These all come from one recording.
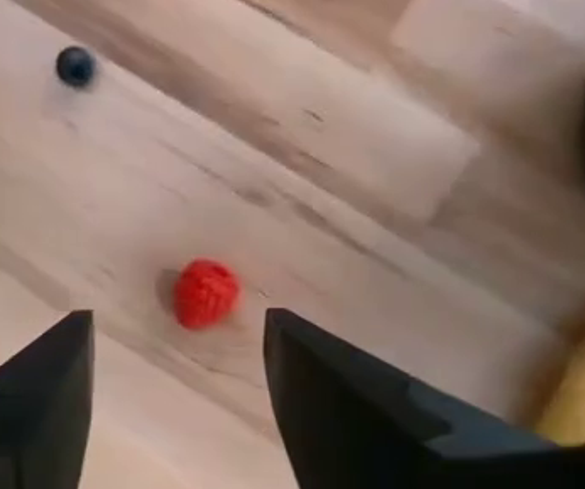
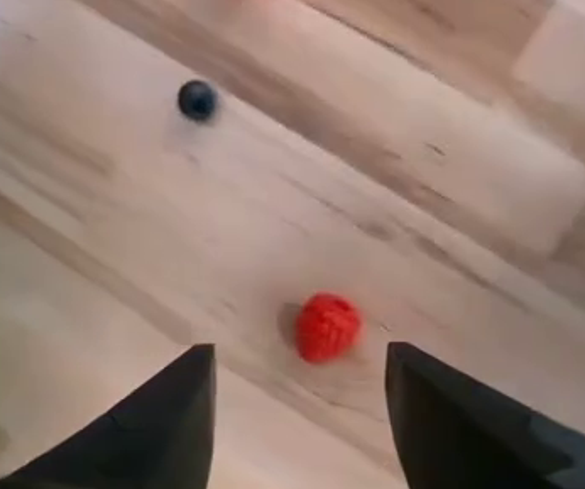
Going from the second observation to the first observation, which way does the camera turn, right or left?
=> Right.
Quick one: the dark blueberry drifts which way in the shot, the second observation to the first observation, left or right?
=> Left.
